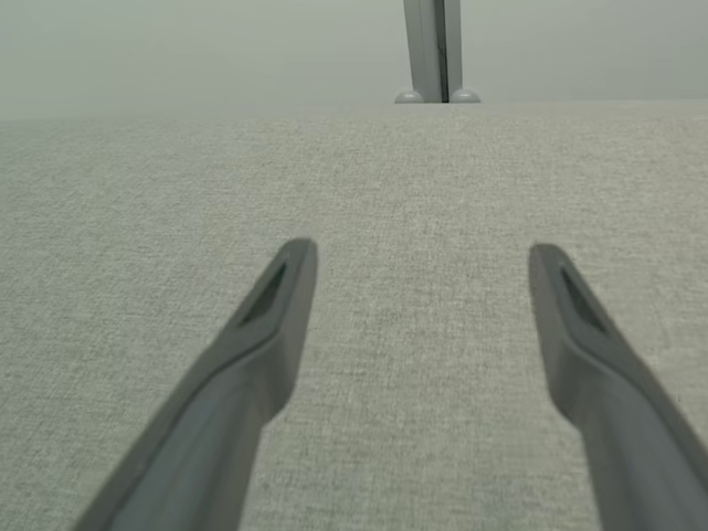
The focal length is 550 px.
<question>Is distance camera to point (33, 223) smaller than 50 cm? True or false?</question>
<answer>True.</answer>
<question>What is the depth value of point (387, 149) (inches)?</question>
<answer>Roughly 12.6 in.</answer>
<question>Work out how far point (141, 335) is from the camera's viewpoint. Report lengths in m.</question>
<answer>Roughly 0.228 m.</answer>
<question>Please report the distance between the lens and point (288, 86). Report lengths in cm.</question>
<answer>Roughly 70.4 cm.</answer>
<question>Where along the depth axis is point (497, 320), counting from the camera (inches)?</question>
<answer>Roughly 8.0 in.</answer>
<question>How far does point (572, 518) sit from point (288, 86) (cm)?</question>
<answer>Roughly 65.1 cm.</answer>
